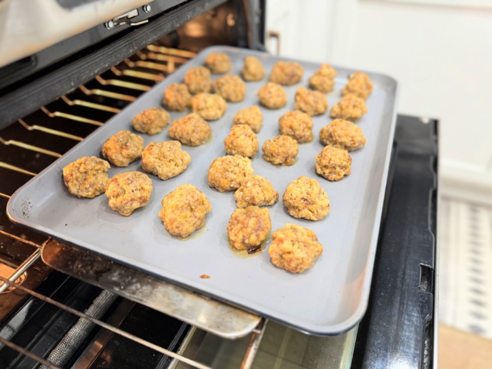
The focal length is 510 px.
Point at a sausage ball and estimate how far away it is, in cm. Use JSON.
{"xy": [184, 210], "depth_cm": 41.3}
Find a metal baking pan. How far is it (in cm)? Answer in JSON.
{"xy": [209, 246], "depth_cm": 41.3}
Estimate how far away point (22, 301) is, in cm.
36.1
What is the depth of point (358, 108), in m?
0.550
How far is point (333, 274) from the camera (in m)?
0.393
